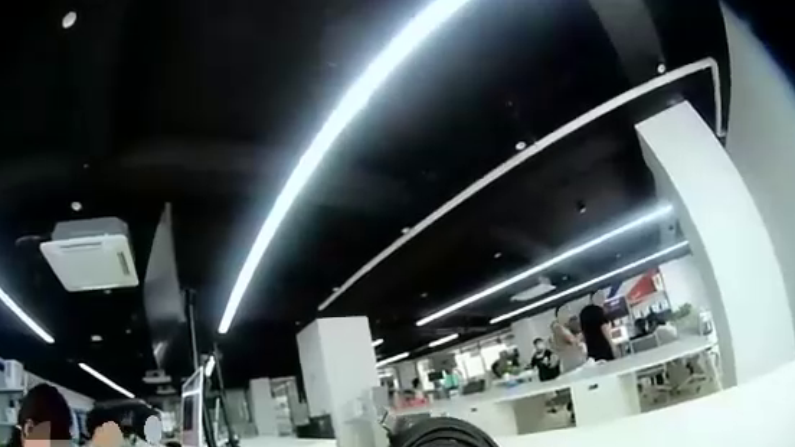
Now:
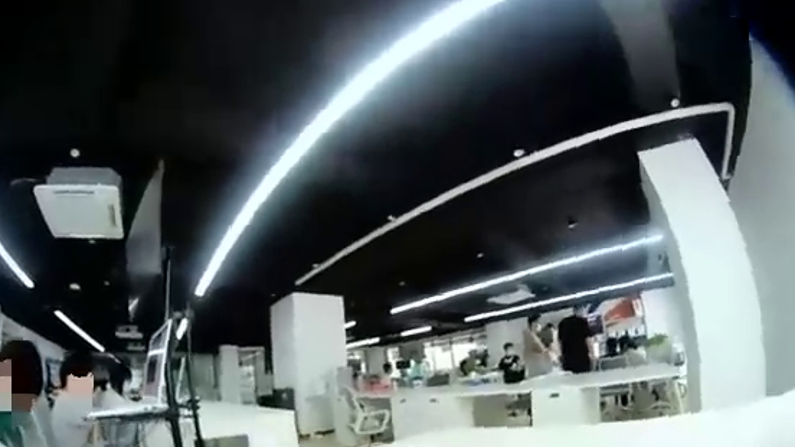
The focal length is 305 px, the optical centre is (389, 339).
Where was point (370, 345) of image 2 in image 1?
[400, 360]
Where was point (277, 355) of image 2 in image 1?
[309, 382]
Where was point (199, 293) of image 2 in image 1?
[223, 330]
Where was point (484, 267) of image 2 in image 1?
[503, 266]
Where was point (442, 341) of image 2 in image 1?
[470, 346]
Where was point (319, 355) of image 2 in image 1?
[351, 377]
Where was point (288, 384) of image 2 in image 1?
[324, 410]
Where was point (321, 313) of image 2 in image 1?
[348, 335]
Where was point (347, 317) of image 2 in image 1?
[374, 336]
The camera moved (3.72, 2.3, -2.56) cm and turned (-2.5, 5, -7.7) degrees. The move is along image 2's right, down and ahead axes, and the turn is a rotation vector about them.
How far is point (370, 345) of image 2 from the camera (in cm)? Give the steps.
Match in image 1: (400, 360)
Lens distortion: small
Without the rotation = (400, 360) rotated by (2.5, -5, 7.7) degrees = (371, 346)
Shift in x = 371 - 370 = 1 px, too small to triangulate
Estimated depth ≈ 542.3 cm
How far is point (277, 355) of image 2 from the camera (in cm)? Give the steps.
Match in image 1: (309, 382)
Lens distortion: small
Without the rotation = (309, 382) rotated by (2.5, -5, 7.7) degrees = (276, 356)
Shift in x = 276 - 277 = -1 px, too small to triangulate
Estimated depth ≈ 511.6 cm
